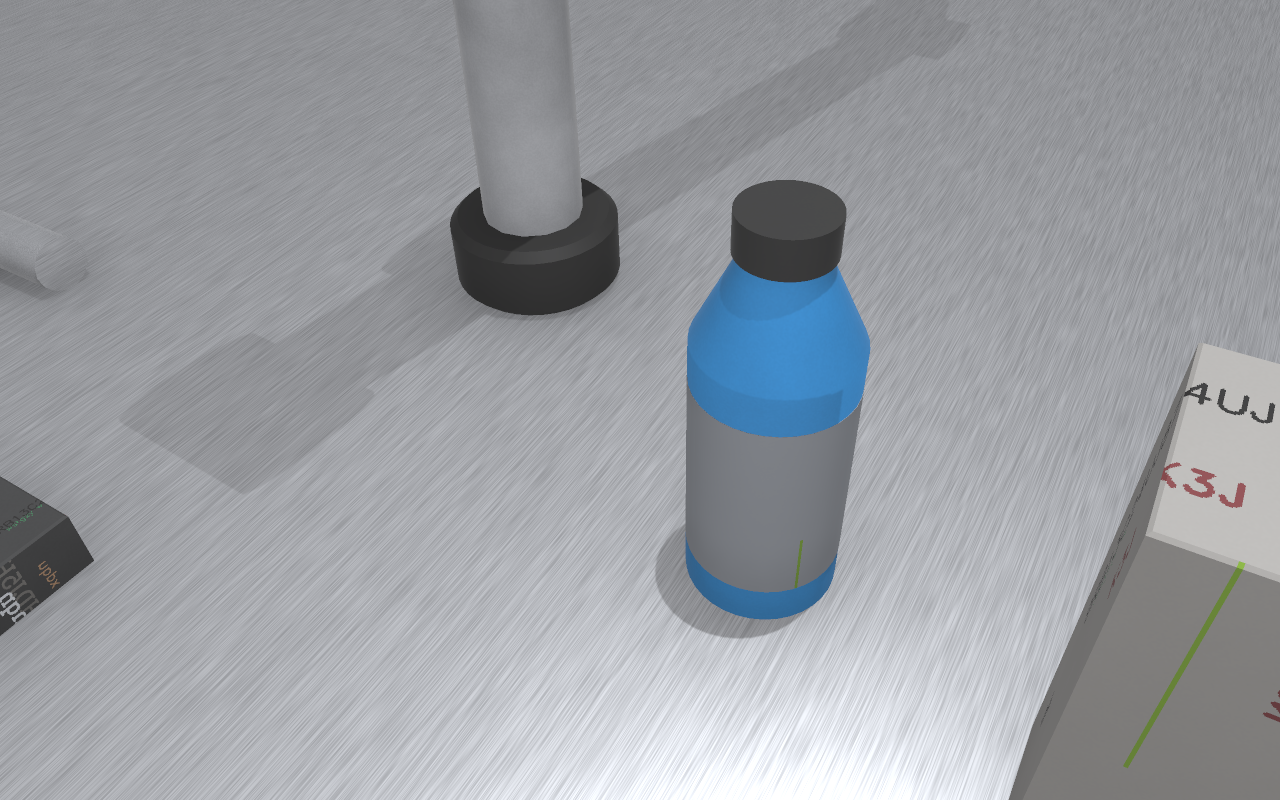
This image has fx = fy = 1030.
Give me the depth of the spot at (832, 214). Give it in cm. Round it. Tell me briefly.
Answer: About 27 centimetres from the camera.
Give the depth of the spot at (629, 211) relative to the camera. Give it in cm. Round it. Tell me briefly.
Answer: Looks like 54 centimetres.
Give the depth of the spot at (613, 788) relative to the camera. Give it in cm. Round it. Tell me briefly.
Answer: 30 centimetres from the camera.
